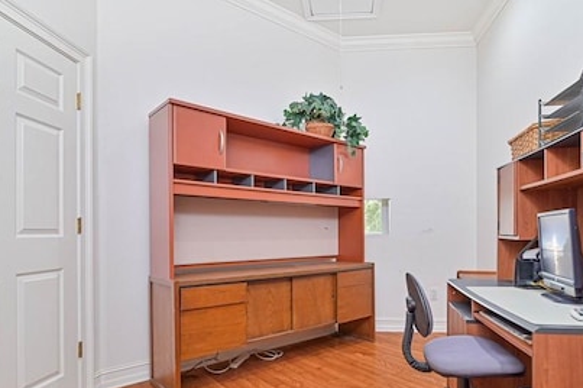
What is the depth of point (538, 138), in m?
2.178
